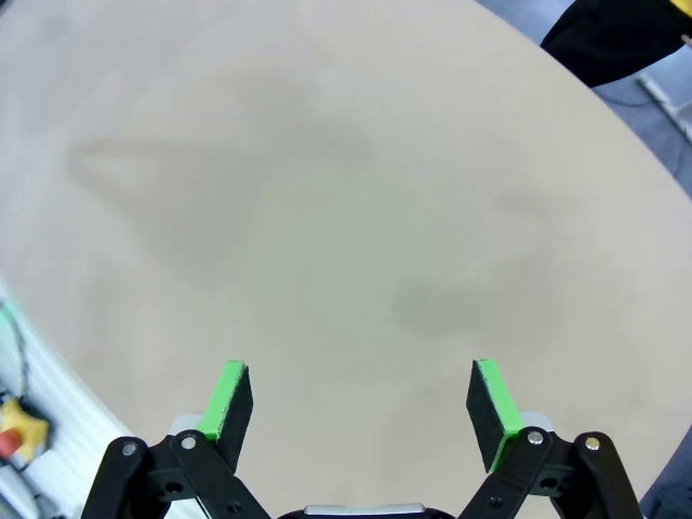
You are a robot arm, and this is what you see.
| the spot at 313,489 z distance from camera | 328 millimeters |
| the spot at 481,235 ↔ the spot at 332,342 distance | 162 millimeters |
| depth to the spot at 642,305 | 330 millimeters |
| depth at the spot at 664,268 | 332 millimeters |
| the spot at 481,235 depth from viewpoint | 337 millimeters |
